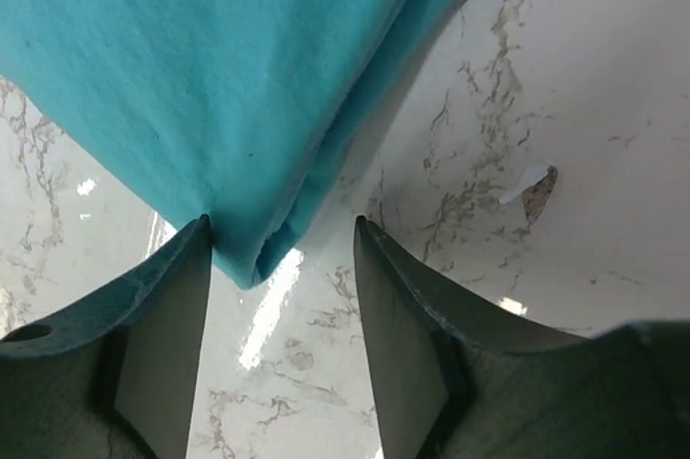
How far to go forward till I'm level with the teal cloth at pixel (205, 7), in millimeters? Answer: 34 millimeters
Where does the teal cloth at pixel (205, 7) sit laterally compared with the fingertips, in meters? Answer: left by 0.018 meters
